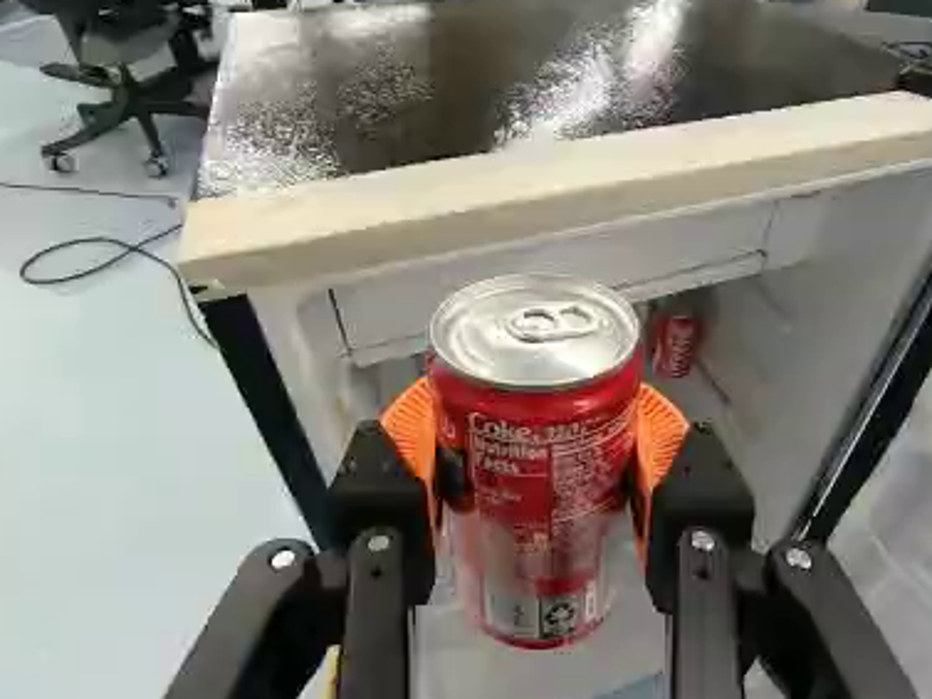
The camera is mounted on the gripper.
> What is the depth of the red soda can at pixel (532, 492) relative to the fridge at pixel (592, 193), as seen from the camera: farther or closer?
closer
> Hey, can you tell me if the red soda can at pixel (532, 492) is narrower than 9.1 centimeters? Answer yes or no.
yes
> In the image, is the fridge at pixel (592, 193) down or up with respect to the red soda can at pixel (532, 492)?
up
